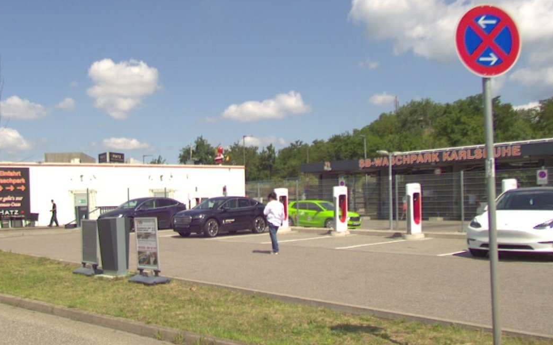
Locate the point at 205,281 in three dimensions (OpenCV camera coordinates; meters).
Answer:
(-1.37, 2.03, 10.00)

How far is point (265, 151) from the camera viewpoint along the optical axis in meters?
78.4

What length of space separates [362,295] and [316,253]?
6.45 meters

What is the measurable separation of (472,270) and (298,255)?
4755 millimetres

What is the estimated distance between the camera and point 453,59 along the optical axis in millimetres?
4794

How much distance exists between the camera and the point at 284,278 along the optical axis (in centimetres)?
1046

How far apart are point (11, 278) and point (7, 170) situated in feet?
88.5

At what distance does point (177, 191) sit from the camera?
42562 millimetres

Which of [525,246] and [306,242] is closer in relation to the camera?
[525,246]

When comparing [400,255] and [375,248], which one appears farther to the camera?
[375,248]

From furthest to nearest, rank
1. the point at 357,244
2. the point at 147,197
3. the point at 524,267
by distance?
the point at 147,197 > the point at 357,244 > the point at 524,267

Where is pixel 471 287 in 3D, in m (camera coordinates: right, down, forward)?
(3.29, 1.95, 9.74)

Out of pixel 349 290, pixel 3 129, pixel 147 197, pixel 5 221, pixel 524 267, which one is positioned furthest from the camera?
pixel 147 197

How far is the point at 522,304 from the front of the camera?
26.9 ft

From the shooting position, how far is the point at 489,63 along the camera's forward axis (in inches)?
195

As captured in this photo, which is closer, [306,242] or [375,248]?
[375,248]

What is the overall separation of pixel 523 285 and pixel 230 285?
5073mm

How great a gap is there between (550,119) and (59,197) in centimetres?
7034

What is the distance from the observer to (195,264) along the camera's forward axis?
13.2 meters

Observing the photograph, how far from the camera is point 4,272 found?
37.2ft

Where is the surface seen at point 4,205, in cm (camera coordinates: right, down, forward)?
(-1853, 215, 3372)

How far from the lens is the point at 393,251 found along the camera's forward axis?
50.5ft

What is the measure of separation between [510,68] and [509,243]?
8.49 metres
